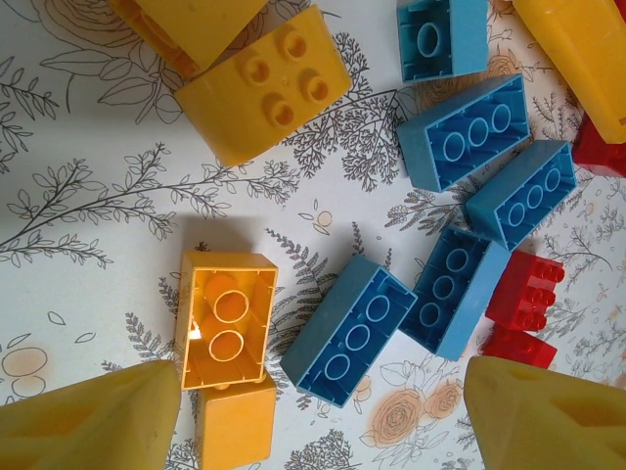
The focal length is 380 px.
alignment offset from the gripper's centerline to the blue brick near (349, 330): 1.3 centimeters right, then 4.0 centimeters down
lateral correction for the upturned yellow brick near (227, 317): Left
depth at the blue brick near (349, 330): 16.9 centimeters
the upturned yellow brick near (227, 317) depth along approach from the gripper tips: 4.5 centimeters
